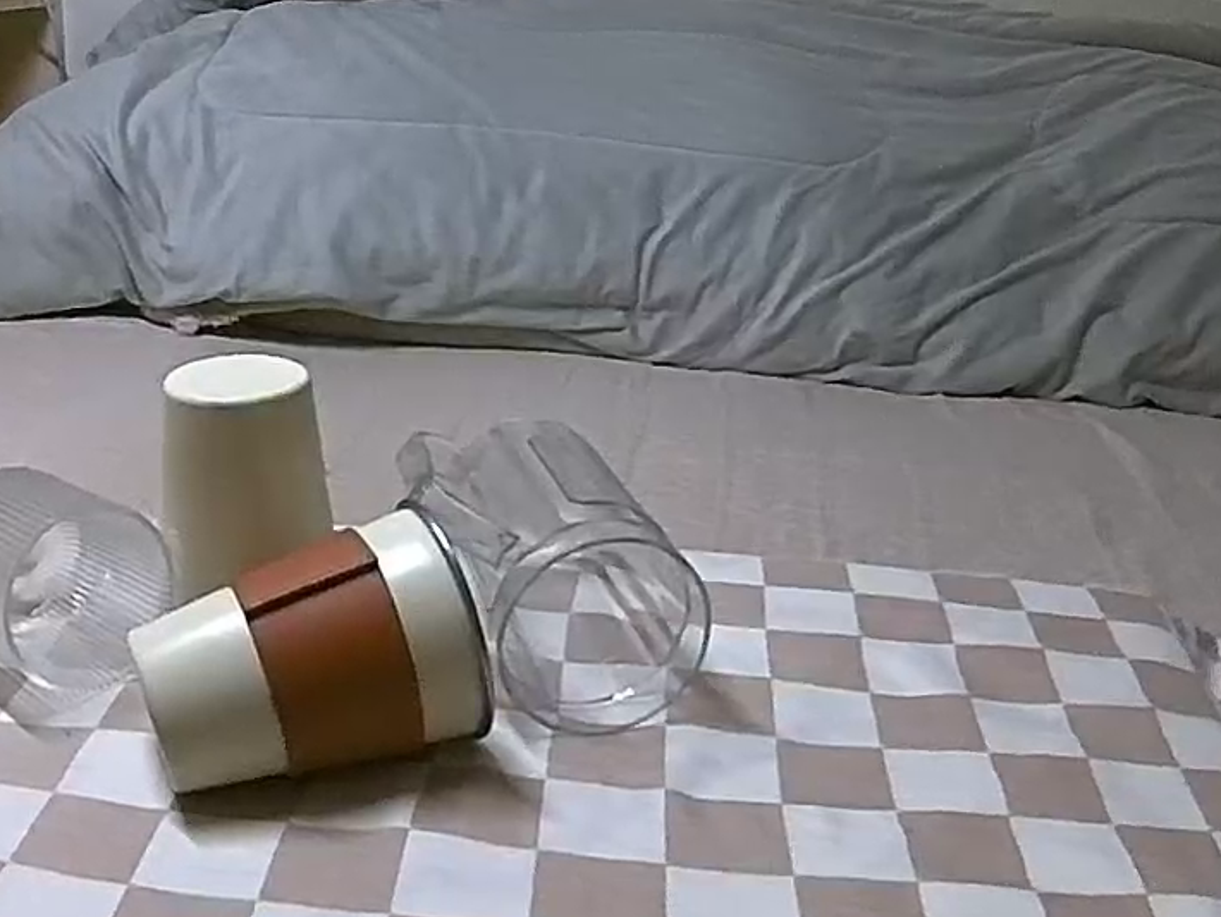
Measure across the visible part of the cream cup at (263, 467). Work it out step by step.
Real size ~ 6.0 cm
Endpoints: (162, 484), (324, 457)
Size in pixels = sqrt((324 - 162)**2 + (484 - 457)**2) = 164 px
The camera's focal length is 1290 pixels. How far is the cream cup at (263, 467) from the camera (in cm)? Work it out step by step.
Depth = focal length * real size / size in pixels = 1290 * 6.0 / 164 = 47.2 cm
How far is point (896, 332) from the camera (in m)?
1.00
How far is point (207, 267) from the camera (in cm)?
105.2
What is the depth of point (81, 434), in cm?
85.8
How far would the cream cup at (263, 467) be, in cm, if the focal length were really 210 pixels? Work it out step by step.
Depth = focal length * real size / size in pixels = 210 * 6.0 / 164 = 7.7 cm
